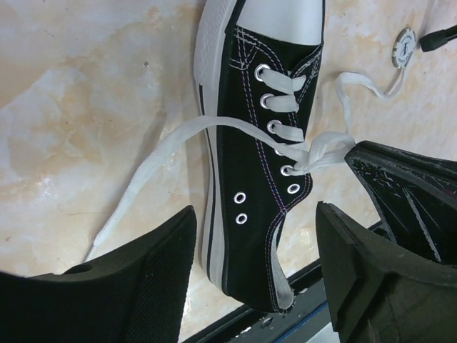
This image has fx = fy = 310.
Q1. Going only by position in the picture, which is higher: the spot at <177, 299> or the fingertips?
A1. the fingertips

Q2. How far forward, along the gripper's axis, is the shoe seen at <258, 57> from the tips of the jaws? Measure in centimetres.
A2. around 7.2 cm

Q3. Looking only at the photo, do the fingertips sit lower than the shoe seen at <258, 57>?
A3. yes

